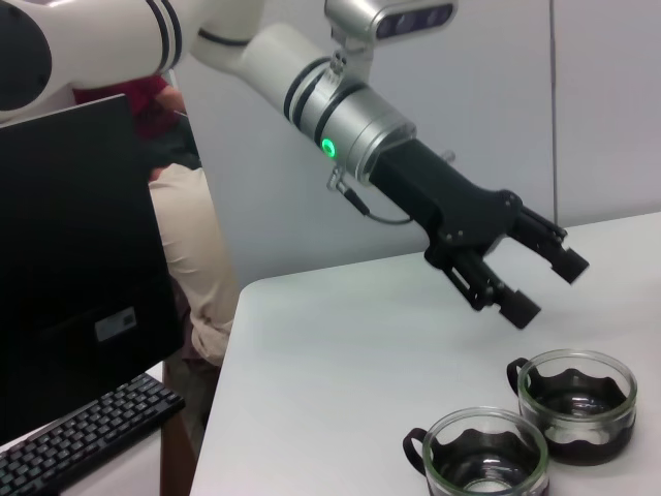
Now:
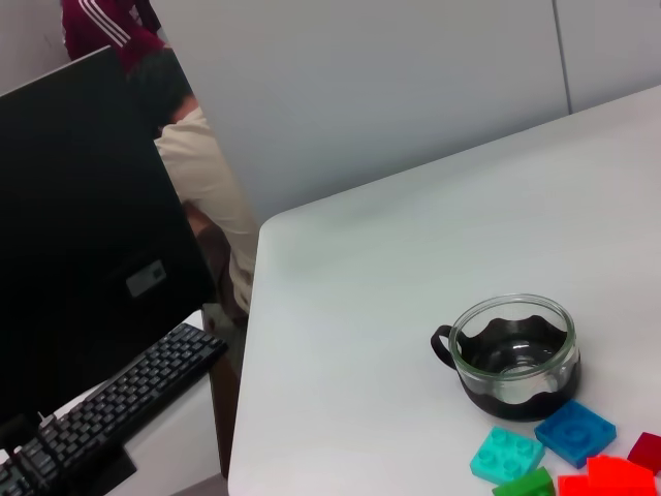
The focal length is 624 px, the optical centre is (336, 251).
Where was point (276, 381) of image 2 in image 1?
[237, 458]
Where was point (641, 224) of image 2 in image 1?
[616, 352]
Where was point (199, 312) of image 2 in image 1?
[161, 363]
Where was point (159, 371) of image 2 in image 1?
[110, 420]
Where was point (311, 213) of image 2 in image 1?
[294, 284]
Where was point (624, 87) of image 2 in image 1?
[608, 211]
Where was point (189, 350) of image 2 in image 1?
[144, 402]
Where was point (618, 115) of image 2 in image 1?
[600, 238]
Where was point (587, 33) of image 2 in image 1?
[580, 157]
